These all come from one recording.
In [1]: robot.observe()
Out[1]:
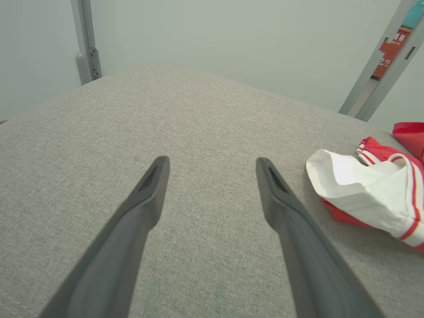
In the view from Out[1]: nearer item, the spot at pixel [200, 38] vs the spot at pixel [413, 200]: The spot at pixel [413, 200]
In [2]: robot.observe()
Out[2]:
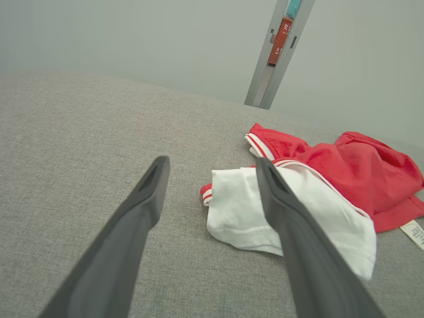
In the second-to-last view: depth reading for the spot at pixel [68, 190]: 20 cm
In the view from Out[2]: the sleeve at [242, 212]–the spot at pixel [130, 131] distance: 19 cm
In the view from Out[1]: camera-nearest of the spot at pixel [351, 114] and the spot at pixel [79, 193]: The spot at pixel [79, 193]
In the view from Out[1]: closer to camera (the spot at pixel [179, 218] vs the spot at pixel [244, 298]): The spot at pixel [244, 298]
